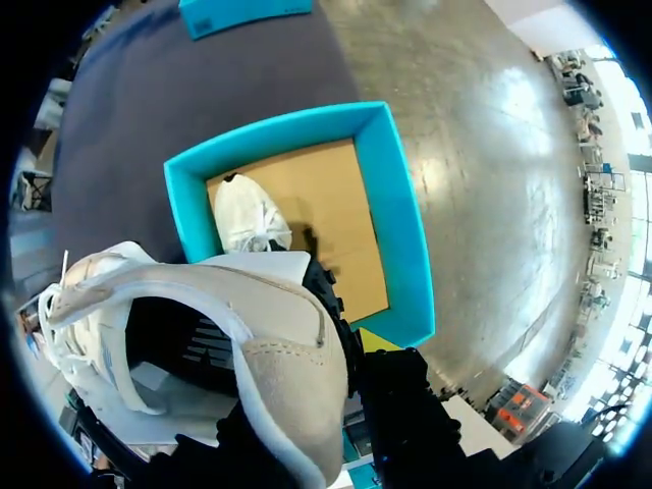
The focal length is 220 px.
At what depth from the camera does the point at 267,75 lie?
0.305 metres

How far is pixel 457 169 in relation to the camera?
136.5 centimetres

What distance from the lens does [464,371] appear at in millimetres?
1854

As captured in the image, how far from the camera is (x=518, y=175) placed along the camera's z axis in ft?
5.259

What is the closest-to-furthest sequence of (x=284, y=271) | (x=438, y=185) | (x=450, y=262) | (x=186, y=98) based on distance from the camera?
(x=284, y=271) → (x=186, y=98) → (x=438, y=185) → (x=450, y=262)

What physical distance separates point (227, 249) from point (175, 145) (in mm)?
254

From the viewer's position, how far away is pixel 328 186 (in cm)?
37.2

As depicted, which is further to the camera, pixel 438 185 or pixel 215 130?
pixel 438 185

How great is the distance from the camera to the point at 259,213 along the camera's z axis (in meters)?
0.285

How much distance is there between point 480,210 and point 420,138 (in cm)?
79.3

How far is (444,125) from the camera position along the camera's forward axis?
50.37 inches

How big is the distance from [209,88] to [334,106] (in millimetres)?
302

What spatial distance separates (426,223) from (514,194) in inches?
51.66

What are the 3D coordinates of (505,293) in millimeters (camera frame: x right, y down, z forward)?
(1808, 473, 1804)

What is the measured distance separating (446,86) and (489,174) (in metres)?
0.857

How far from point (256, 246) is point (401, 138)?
1.281m

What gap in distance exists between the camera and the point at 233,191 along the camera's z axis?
277mm

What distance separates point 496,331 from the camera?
189.2 centimetres

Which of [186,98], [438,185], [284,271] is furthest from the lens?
[438,185]

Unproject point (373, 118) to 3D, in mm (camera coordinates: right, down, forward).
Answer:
(49, -196, 273)

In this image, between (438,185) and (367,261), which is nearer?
(367,261)

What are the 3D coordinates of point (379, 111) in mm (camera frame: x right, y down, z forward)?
(55, -195, 252)
